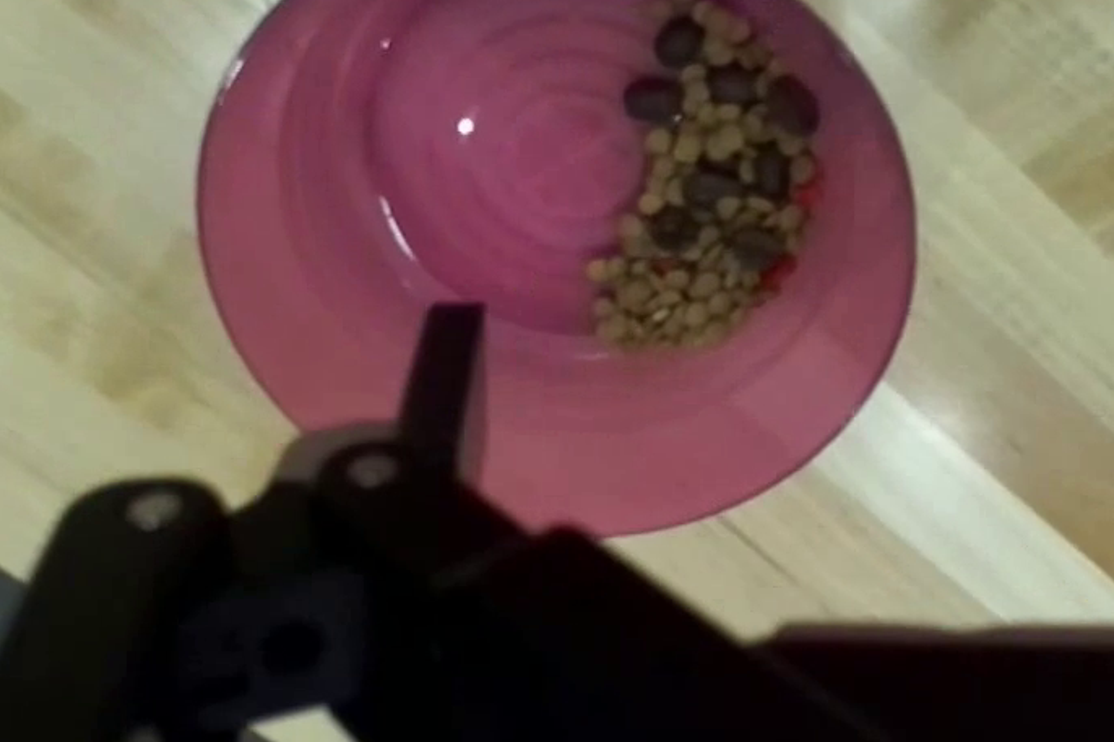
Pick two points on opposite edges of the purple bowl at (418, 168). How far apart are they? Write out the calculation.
Real span ~ 14.8 cm
Edge pixels: (233, 69), (890, 350)
Apparent span = sqrt((890 - 233)**2 + (350 - 69)**2) = 715 px
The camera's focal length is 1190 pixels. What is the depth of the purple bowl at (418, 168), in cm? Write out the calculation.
Depth = focal length * real span / apparent span = 1190 * 14.8 / 715 = 24.6 cm
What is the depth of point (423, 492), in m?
0.110
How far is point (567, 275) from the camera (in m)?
0.262
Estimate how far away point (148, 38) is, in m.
0.246
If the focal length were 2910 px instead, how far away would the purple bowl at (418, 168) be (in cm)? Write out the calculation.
Depth = focal length * real span / apparent span = 2910 * 14.8 / 715 = 60.2 cm
